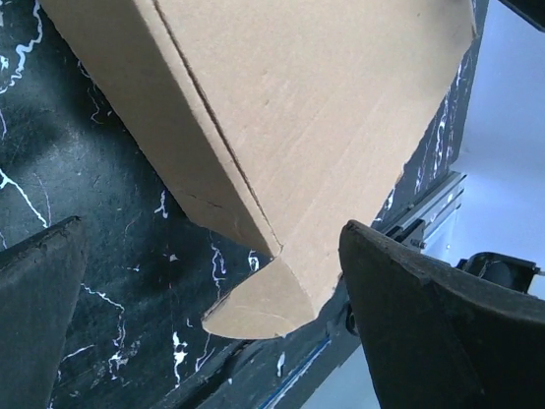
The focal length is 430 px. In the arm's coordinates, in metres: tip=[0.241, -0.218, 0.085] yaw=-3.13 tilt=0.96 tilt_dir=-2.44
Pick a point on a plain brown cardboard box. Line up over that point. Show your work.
Plain brown cardboard box: at (268, 47)
Where the gripper would land: (99, 182)
Gap right in the picture ≈ 0.039 m
Gap up in the picture ≈ 0.060 m
Picture right, in the arm's axes = (cos(yaw), sin(yaw)) = (cos(-3.13), sin(-3.13)) = (-1.000, -0.012)
Picture up, in the arm's axes = (-sin(yaw), cos(yaw)) = (0.012, -1.000)
Move = gap right × picture right + gap up × picture up = 0.039 × (-1.000, -0.012) + 0.060 × (0.012, -1.000) = (-0.038, -0.060) m
Target = tip + move = (0.241, -0.218) + (-0.038, -0.060) = (0.203, -0.278) m
Distance to move = √((-0.038)² + (-0.060)²) = 0.071 m
Lined up to begin with (within 0.02 m)? 0.071 ≥ 0.02, so no
